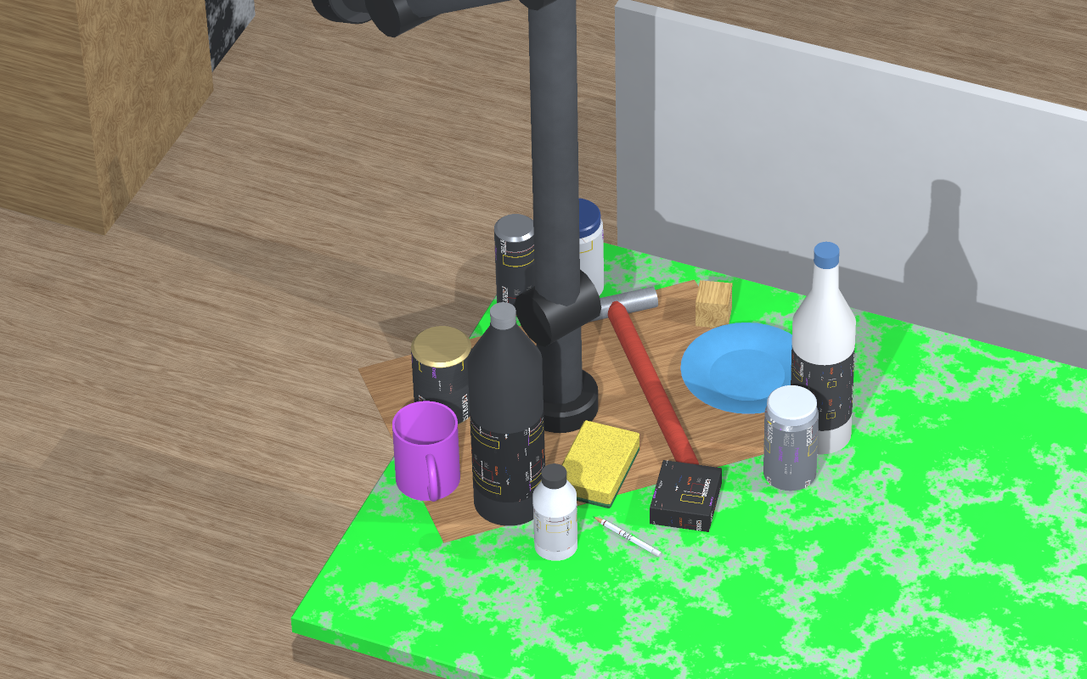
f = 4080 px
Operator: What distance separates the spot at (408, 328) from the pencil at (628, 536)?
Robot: 1.28 m
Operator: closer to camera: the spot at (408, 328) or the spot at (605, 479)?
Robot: the spot at (605, 479)
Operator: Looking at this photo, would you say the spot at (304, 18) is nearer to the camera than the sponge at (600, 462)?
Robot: no
